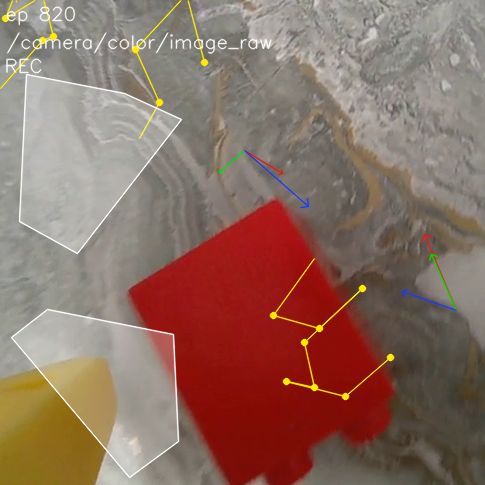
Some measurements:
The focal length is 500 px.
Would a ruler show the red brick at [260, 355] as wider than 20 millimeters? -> Yep
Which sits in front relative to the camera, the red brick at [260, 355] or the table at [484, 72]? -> red brick
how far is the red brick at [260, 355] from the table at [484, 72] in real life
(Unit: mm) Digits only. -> 82
